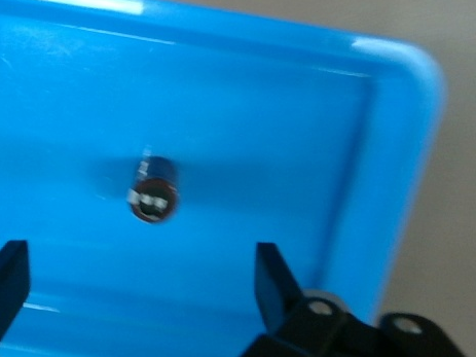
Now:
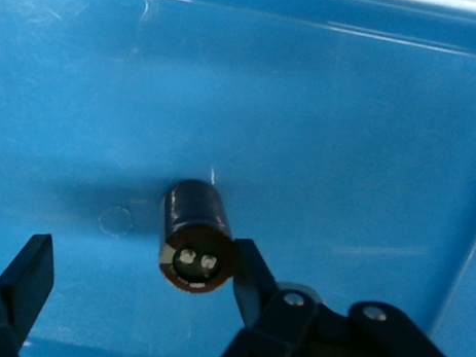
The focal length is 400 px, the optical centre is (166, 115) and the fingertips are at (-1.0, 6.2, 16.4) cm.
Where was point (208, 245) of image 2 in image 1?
[161, 192]
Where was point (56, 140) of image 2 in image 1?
[63, 130]
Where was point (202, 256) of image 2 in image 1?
[157, 200]
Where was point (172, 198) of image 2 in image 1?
[140, 164]
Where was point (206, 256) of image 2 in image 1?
[160, 200]
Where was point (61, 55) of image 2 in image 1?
[67, 74]
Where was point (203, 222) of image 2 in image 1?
[157, 177]
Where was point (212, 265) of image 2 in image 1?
[164, 206]
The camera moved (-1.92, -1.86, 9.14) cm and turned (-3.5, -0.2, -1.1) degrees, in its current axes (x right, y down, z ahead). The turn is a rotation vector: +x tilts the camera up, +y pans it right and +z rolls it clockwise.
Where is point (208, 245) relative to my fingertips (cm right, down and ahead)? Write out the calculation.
Match in image 1: (161, 192)
Lens distortion: small
With the camera's turn undone = (161, 192) rotated by (3.5, 0.2, 1.1) degrees = (161, 167)
Disparity in y = 167 − 245 = -78 px
Pixels from centre = 167 − 115 = 52 px
Depth = (focal length × move down − pixels from centre × move ahead) ÷ disparity = (400 × (-1.86) − 52 × 9.14) ÷ (-78) = (-744 − 475.28) ÷ (-78) = -1219.28 ÷ (-78) = 15.6 cm
Right of the camera = (x − centre x) × depth ÷ focal length = (208 − 166) × 15.6 ÷ 400 = 1.6 cm
Down from the camera = (y − centre y) × depth ÷ focal length = (245 − 115) × 15.6 ÷ 400 = 5.1 cm
From the fingertips = (right, down, depth) − fingertips = (1.6, 5.1, 15.6) − (-1.0, 6.2, 16.4) = (2.6, -1.1, -0.8) cm
Would closing now pinch that exact spot? maybe
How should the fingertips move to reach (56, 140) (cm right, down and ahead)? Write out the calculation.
Match in image 1: (63, 130)
Lens distortion: small
With the camera's turn undone = (63, 130) rotated by (3.5, 0.2, 1.1) degrees = (64, 104)
Disparity in y = 104 − 140 = -36 px
Pixels from centre = 104 − 115 = -11 px
Depth = (focal length × move down − pixels from centre × move ahead) ÷ disparity = (400 × (-1.86) − (-11) × 9.14) ÷ (-36) = (-744 − (-100.54)) ÷ (-36) = -643.46 ÷ (-36) = 17.9 cm
Right of the camera = (x − centre x) × depth ÷ focal length = (56 − 166) × 17.9 ÷ 400 = -4.9 cm
Down from the camera = (y − centre y) × depth ÷ focal length = (140 − 115) × 17.9 ÷ 400 = 1.1 cm
From the fingertips = (right, down, depth) − fingertips = (-4.9, 1.1, 17.9) − (-1.0, 6.2, 16.4) = (-3.9, -5.1, 1.5) cm
Would closing now pinch that exact spot? no
